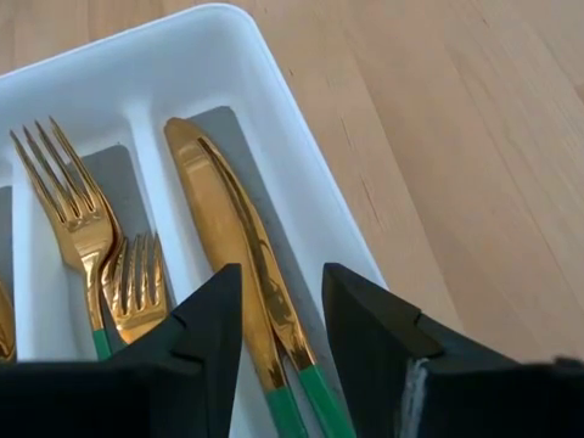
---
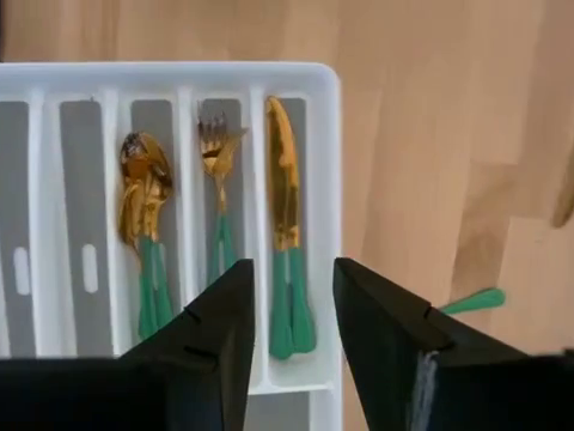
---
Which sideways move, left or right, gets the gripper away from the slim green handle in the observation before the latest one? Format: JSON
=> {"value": "right"}
